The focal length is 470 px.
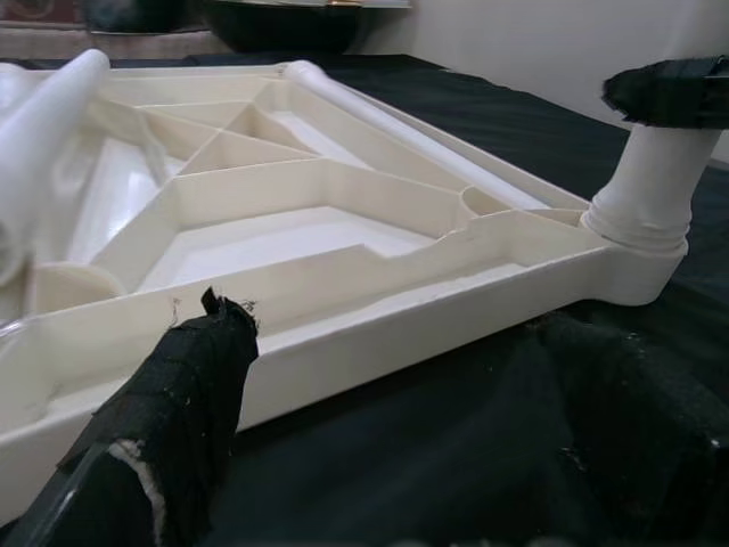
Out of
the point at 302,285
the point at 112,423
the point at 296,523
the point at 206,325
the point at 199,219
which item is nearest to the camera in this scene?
the point at 112,423

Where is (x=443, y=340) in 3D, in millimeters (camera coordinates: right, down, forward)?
(31, 28, 197)

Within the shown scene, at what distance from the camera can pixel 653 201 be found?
0.761 feet

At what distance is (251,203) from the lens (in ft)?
0.947

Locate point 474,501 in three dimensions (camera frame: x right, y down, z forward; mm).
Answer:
(34, 74, 151)

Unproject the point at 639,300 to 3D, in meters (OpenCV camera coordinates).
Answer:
(0.142, 0.014, 0.245)

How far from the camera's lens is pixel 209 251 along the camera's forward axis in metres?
0.255

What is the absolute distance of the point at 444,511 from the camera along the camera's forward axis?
14.8 centimetres

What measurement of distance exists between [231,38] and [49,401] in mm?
876

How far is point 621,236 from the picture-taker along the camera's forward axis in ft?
0.778

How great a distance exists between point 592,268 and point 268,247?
0.173m

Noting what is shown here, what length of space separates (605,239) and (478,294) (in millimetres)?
95

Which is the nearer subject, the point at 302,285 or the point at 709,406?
the point at 709,406

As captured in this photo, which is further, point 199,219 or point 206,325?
point 199,219

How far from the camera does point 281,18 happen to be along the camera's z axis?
84.4 cm

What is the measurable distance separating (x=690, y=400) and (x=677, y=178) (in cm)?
19.6

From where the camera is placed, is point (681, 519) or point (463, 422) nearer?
point (681, 519)

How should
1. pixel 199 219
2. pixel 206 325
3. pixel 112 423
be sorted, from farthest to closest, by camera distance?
pixel 199 219
pixel 206 325
pixel 112 423

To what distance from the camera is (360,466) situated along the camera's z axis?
6.15 inches

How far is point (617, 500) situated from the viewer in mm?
74

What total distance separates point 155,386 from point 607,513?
0.073 metres

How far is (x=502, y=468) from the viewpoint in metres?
0.161

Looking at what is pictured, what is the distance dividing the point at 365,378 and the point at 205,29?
36.36 inches
